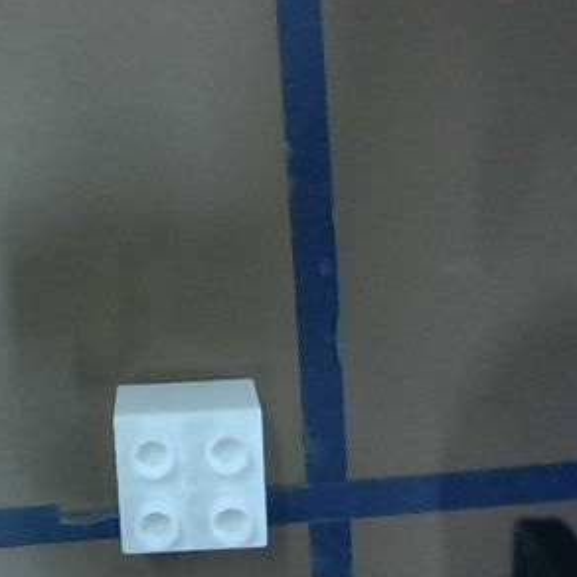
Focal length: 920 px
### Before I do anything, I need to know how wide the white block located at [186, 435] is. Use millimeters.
32 mm

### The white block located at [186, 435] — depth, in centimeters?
19.8 cm

